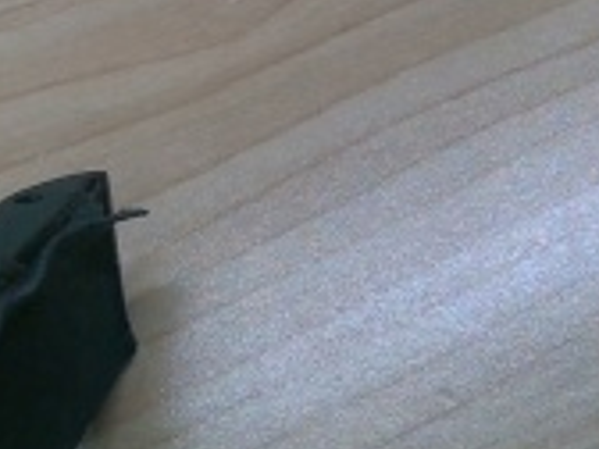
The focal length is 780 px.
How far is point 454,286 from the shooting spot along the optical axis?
106 millimetres

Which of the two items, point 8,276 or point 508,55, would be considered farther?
point 508,55

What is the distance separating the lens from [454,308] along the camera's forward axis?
105mm

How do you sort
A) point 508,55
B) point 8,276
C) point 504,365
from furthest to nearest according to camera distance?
point 508,55 → point 504,365 → point 8,276

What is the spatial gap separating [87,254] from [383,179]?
0.154 ft

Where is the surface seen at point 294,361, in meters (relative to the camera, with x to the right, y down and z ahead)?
(0.000, 0.018, 0.103)

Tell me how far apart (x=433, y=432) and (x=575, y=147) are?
1.89 inches

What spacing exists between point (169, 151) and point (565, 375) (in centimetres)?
6.5

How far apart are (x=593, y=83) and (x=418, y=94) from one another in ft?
0.091

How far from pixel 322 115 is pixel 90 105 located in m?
0.036

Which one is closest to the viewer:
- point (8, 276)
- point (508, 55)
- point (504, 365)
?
point (8, 276)

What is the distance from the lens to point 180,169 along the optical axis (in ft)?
0.382

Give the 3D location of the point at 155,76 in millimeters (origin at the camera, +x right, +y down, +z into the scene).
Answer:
(-22, -23, 124)

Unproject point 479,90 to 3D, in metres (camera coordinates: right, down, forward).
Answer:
(0.028, -0.021, 0.119)

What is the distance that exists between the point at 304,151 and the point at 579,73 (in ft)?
0.148

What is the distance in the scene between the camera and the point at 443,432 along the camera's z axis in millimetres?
98

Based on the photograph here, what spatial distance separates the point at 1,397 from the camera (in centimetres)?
6.9

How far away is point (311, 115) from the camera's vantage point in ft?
0.389

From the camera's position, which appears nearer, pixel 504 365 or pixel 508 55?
pixel 504 365

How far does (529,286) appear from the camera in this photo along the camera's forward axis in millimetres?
105

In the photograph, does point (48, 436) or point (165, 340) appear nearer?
point (48, 436)

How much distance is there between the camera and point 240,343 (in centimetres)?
10.5

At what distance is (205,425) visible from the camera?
0.101 m
